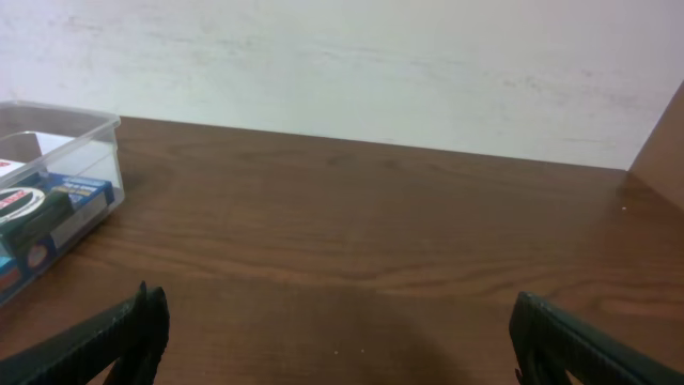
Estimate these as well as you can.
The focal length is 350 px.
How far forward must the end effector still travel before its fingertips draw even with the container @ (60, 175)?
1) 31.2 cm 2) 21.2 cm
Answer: 2) 21.2 cm
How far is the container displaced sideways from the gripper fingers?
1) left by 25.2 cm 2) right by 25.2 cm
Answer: 1) left by 25.2 cm
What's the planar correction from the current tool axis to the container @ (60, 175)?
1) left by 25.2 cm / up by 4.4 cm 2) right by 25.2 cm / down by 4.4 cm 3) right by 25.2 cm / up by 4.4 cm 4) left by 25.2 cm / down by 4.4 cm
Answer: 4) left by 25.2 cm / down by 4.4 cm
